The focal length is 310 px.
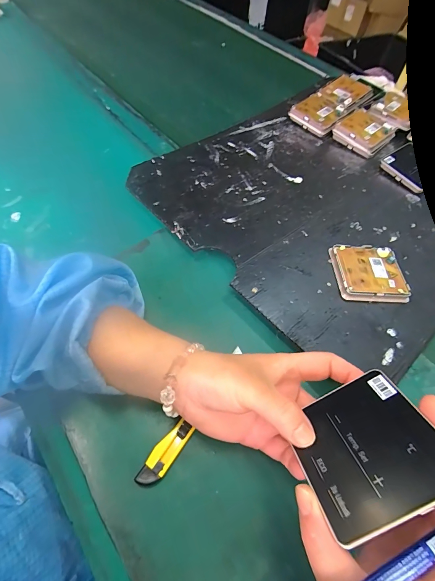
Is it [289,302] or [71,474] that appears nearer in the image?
[71,474]

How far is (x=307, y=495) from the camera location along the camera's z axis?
175 millimetres

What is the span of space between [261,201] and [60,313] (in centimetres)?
30.2

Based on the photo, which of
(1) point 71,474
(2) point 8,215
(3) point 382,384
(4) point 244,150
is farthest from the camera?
(4) point 244,150

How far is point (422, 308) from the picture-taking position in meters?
0.345

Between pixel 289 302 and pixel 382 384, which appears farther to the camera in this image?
pixel 289 302

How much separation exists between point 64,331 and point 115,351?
42 mm

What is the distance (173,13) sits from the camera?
2.841 ft

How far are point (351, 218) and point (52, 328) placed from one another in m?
0.390

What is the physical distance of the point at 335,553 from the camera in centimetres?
15.8

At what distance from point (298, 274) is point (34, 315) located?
0.891ft

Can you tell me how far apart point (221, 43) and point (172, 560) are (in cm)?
95.0

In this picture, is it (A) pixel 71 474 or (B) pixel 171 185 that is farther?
(B) pixel 171 185

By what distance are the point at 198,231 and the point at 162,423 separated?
22.6 cm

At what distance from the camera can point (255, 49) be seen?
712 millimetres

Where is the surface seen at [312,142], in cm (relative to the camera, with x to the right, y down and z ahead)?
(16.4, -25.5, 52.8)

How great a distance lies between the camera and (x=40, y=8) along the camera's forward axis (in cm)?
87.4

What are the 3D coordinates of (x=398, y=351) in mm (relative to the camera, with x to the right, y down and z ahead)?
(183, 62, 308)

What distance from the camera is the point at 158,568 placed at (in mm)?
228

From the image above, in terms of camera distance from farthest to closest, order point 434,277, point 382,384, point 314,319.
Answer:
point 434,277
point 314,319
point 382,384

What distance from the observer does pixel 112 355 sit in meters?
0.247

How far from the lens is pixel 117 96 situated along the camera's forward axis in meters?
0.585

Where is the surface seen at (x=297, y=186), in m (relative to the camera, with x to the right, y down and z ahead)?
(0.120, -0.155, 0.457)
